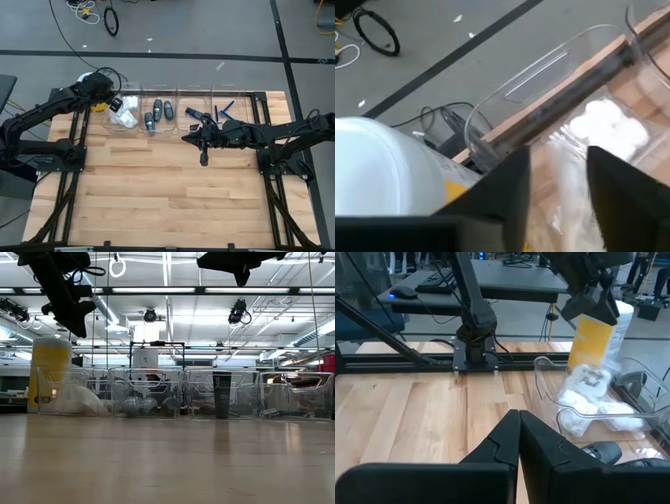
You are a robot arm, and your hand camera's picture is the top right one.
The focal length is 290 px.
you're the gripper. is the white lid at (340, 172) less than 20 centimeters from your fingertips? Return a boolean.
true

